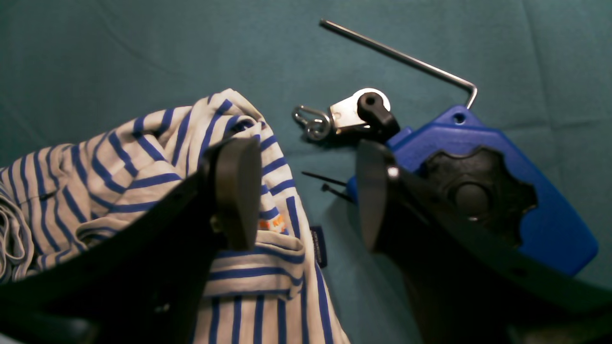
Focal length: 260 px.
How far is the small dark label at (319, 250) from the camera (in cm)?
19.8
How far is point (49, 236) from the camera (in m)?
0.209
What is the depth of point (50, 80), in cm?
25.1
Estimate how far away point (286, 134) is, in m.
0.215
